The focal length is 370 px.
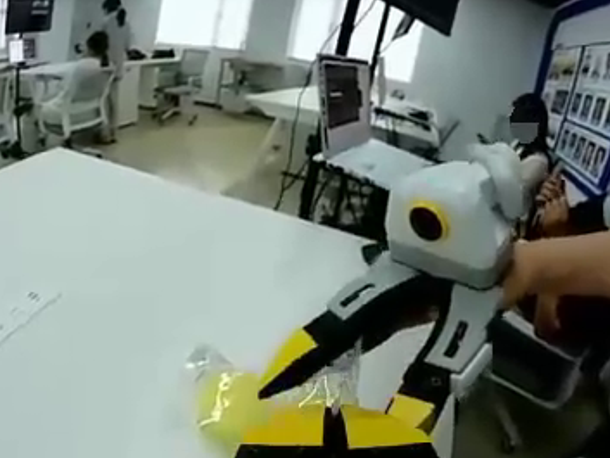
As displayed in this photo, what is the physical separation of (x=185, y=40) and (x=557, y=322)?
5.483 meters

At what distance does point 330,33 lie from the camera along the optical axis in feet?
13.952

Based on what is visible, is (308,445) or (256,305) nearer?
(308,445)

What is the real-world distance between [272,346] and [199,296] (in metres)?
0.137

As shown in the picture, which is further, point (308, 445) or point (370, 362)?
point (370, 362)

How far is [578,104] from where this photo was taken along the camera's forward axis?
2351 millimetres

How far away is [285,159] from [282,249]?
2.957m

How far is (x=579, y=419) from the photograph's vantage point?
1.154 m

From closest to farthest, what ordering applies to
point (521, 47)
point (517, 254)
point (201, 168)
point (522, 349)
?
point (517, 254)
point (522, 349)
point (201, 168)
point (521, 47)

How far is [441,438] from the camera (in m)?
0.354

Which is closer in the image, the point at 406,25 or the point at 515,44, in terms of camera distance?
the point at 406,25

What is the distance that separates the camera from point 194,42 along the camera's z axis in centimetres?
463.8

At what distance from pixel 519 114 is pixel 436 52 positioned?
2.893m

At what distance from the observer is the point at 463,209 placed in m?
0.183

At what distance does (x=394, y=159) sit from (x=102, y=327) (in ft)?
2.607

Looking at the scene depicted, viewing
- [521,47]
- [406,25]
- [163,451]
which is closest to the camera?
[163,451]

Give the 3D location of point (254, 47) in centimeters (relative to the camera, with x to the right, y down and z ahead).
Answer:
(-71.3, -244.9, 450.7)

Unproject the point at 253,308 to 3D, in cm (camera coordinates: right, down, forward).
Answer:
(-7.6, 11.4, 51.7)

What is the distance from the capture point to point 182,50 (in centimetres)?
435.4

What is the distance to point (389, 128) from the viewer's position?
1.662 meters

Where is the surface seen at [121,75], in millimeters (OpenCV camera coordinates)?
(-1854, -1527, 3107)

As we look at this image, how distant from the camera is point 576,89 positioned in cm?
240.9

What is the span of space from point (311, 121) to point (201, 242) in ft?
5.069
